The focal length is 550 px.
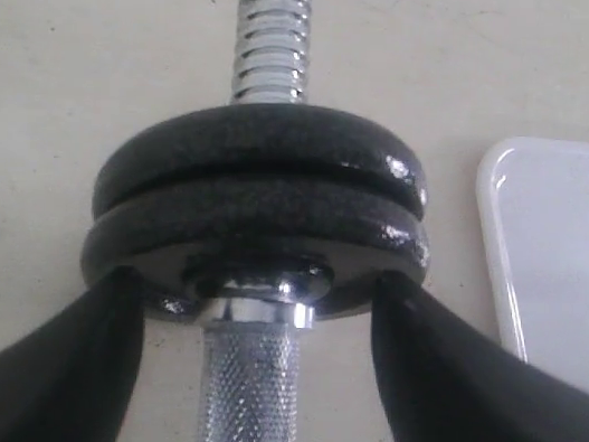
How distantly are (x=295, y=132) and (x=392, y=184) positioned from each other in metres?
0.023

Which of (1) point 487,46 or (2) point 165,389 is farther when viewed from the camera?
(1) point 487,46

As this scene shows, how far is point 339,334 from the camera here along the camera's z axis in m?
0.212

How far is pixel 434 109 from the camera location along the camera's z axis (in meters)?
0.258

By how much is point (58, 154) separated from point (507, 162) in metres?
0.196

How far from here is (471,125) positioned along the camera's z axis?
0.264 meters

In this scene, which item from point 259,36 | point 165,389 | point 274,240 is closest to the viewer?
point 274,240

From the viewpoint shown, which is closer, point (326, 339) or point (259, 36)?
point (259, 36)

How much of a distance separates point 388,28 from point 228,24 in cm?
8.0

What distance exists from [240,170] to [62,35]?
0.140 metres

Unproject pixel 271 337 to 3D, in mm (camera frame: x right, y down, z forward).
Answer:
(-5, 22, 109)

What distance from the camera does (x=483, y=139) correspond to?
0.871ft

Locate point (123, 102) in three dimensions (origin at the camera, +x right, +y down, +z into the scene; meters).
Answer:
(-0.064, -0.044, 0.201)

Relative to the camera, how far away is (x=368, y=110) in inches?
9.59

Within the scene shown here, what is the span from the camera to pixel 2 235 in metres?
0.175

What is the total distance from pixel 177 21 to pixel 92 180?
0.076 metres

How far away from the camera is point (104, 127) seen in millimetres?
196

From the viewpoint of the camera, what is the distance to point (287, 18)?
0.125 metres

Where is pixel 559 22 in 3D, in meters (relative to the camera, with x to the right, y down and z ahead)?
(0.148, -0.111, 0.310)

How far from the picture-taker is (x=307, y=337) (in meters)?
0.207

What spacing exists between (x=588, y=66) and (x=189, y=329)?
0.262m

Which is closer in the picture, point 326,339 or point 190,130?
point 190,130

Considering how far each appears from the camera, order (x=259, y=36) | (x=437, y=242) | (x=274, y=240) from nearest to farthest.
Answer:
(x=274, y=240) < (x=259, y=36) < (x=437, y=242)
